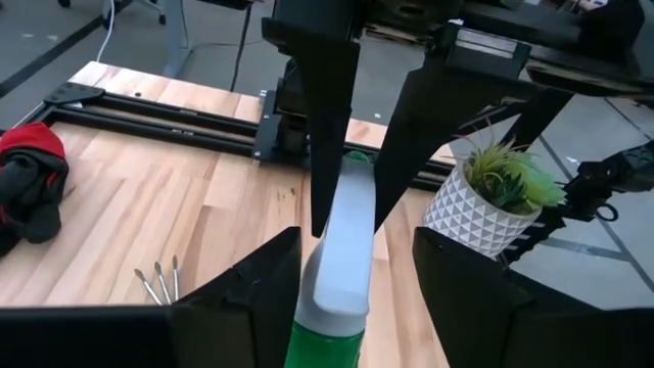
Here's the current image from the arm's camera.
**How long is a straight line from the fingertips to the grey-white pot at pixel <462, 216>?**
40.1cm.

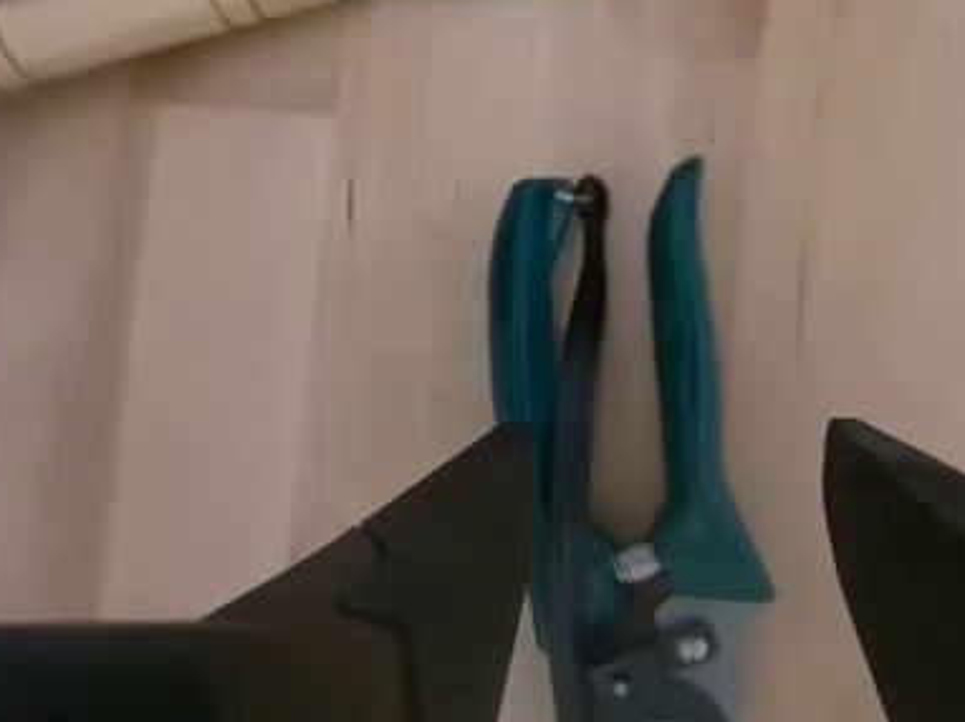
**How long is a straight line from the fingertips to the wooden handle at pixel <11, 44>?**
16.0cm.

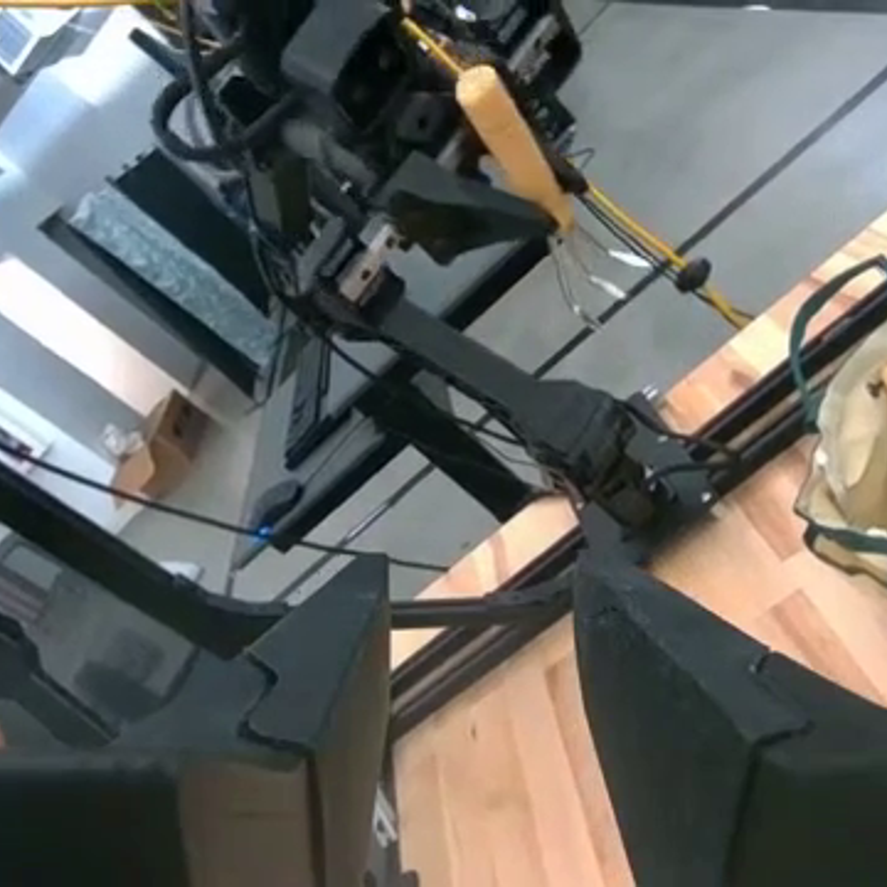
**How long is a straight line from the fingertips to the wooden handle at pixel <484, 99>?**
23.9cm.

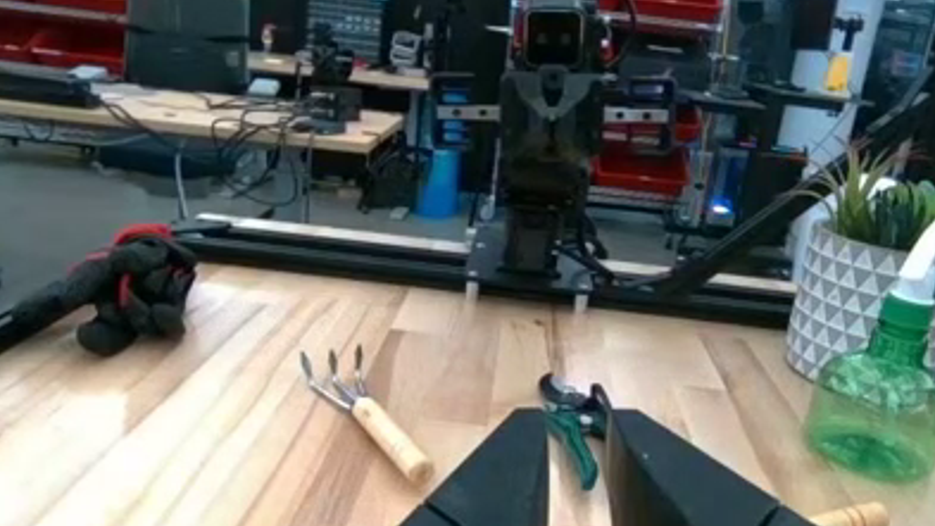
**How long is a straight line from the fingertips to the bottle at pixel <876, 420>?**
44.3cm.

